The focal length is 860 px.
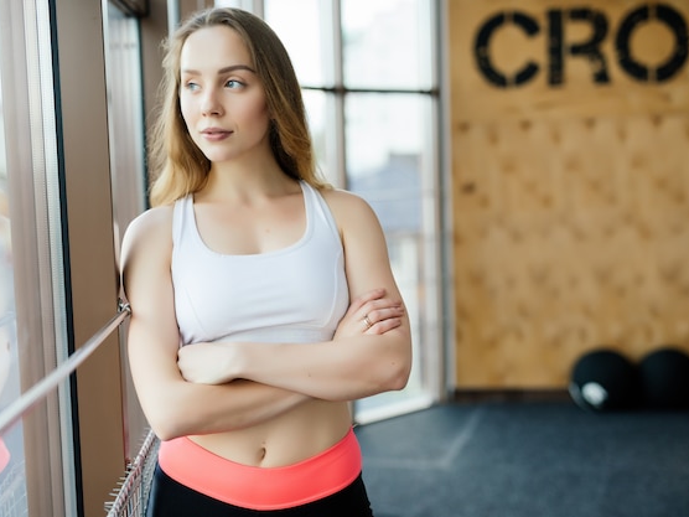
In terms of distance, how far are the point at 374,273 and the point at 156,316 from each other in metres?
0.39

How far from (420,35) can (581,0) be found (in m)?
0.96

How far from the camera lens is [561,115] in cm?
515

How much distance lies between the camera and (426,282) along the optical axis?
5279 mm

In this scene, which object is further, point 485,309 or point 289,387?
point 485,309

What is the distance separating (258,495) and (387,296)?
16.2 inches

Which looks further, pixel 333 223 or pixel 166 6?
pixel 166 6

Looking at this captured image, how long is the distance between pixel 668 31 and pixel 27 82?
4.35 metres

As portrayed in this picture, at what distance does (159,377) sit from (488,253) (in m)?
3.97

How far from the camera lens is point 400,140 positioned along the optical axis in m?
5.13

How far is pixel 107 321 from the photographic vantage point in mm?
1735

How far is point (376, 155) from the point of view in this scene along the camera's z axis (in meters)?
5.01

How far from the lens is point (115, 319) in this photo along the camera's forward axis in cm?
156

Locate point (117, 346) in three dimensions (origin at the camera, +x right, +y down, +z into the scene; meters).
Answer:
(-0.51, 0.20, 1.93)

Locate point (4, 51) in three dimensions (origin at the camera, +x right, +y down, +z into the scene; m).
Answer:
(-0.62, -0.38, 1.57)

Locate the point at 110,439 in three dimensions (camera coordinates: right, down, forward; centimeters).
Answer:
(-51, 39, 187)

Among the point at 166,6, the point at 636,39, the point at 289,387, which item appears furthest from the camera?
the point at 636,39

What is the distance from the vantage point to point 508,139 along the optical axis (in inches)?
204

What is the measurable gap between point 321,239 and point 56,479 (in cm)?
80

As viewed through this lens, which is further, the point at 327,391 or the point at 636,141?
the point at 636,141

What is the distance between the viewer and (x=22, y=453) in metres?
1.66

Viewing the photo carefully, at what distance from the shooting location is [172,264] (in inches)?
58.9

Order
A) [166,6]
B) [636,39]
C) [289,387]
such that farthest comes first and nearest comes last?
[636,39], [166,6], [289,387]
